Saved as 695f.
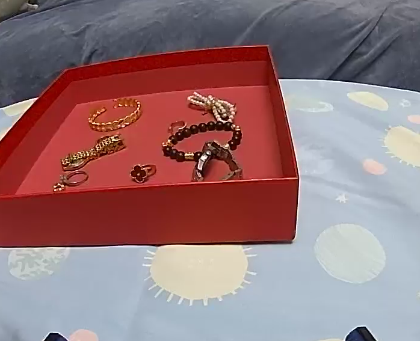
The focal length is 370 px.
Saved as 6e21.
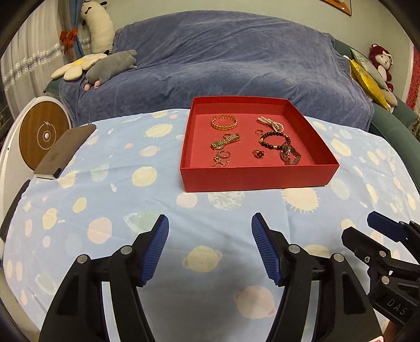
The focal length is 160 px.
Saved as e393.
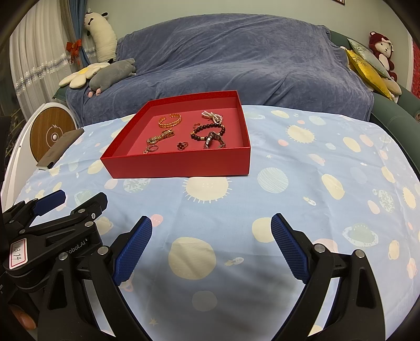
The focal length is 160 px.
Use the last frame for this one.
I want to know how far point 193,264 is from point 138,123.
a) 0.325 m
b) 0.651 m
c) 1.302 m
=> a
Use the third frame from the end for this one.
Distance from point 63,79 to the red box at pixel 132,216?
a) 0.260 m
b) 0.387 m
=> a
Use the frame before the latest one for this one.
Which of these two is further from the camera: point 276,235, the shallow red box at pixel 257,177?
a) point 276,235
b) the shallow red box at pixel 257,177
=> b
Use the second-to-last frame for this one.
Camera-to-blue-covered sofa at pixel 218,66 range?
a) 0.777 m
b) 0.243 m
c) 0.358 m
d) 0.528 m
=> a
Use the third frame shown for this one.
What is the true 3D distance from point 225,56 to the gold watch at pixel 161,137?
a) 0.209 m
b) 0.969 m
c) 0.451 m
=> b
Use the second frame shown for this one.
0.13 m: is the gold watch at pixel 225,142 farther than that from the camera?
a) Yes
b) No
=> a
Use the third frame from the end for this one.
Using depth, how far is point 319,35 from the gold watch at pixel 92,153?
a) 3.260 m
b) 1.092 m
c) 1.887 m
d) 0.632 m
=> d
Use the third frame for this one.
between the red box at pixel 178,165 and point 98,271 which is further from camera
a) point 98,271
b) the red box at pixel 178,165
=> b
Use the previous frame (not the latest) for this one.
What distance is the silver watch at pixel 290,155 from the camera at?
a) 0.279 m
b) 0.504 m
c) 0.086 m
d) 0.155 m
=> a
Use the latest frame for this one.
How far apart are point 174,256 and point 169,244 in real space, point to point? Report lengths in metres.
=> 0.016 m
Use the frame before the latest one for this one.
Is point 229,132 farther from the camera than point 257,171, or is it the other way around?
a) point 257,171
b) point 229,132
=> b
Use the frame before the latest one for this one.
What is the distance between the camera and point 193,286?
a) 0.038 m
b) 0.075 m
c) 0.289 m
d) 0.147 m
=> d
